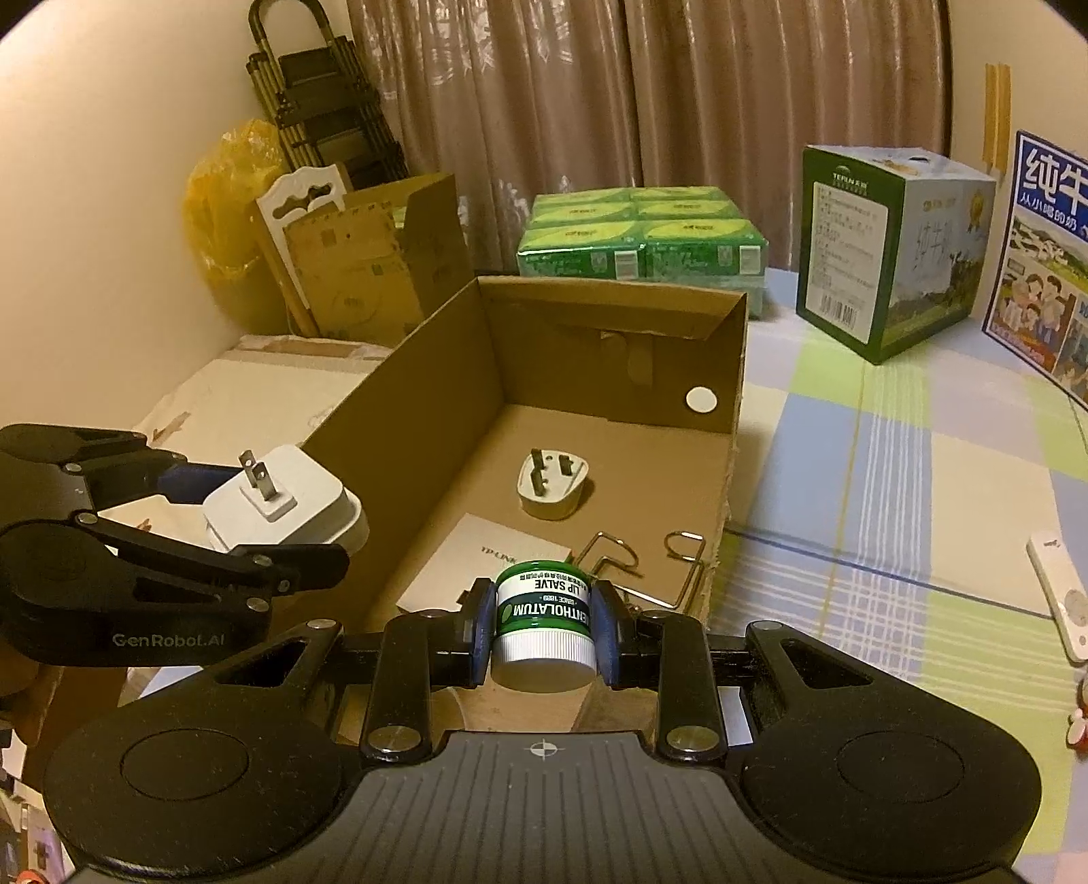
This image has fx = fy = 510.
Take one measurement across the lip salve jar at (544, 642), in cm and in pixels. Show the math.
True size ≈ 3.6 cm
Opposite edges: (544, 559), (544, 693)
Size in pixels = 693 - 559 = 134 px
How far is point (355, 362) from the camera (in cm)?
113.6
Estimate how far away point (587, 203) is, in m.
0.59
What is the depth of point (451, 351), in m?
0.37
